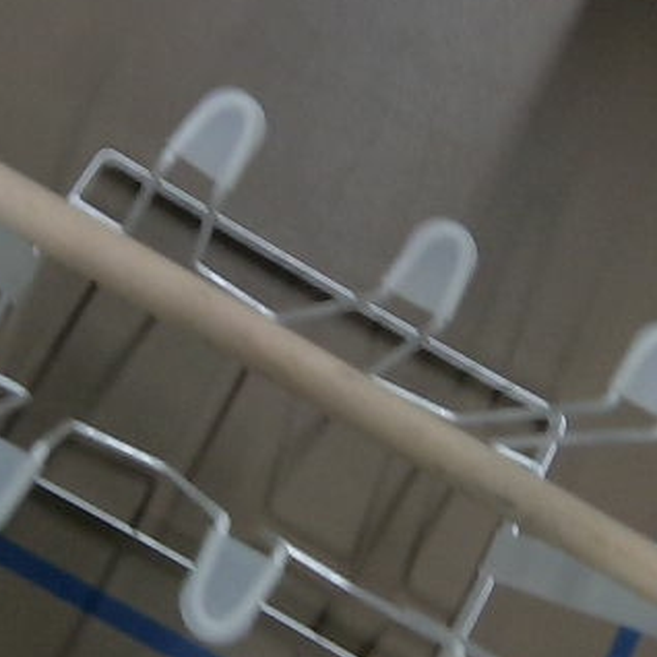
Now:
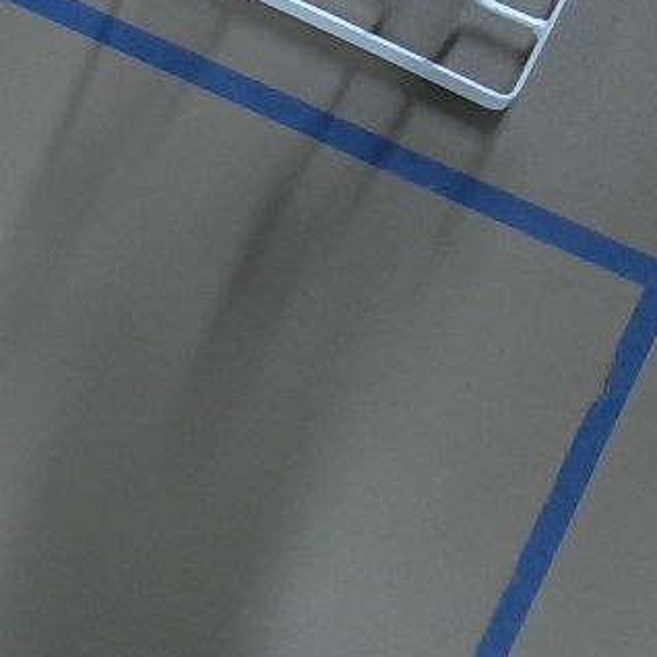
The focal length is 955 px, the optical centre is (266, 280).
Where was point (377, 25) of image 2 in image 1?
[322, 614]
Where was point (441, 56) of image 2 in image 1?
[371, 646]
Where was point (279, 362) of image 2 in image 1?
out of view
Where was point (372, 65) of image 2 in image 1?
[317, 651]
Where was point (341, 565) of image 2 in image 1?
out of view
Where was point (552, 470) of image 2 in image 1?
out of view
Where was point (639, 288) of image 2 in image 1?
out of view
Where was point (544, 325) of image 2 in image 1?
out of view
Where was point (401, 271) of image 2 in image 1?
out of view
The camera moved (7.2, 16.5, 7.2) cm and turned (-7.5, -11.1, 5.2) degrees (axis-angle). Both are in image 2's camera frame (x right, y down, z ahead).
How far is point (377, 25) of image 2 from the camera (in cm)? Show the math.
In image 1: (322, 614)
Lens distortion: small
Corrected for the turn = (322, 614) rotated by (7.5, 11.1, -5.2) degrees = (531, 473)
Disparity in y = 473 - 25 = 448 px
Pixels from centre = 473 - 280 = 193 px
Depth = (focal length * move down - pixels from centre * move ahead) / disparity = (955 * 16.5 - 193 * 7.2) / 448 = (15757.5 - 1389.6) / 448 = 14367.9 / 448 = 32.1 cm
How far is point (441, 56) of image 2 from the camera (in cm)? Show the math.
In image 1: (371, 646)
Lens distortion: small
Corrected for the turn = (371, 646) rotated by (7.5, 11.1, -5.2) degrees = (584, 502)
Disparity in y = 502 - 56 = 446 px
Pixels from centre = 502 - 280 = 222 px
Depth = (focal length * move down - pixels from centre * move ahead) / disparity = (955 * 16.5 - 222 * 7.2) / 446 = (15757.5 - 1598.4) / 446 = 14159.1 / 446 = 31.7 cm
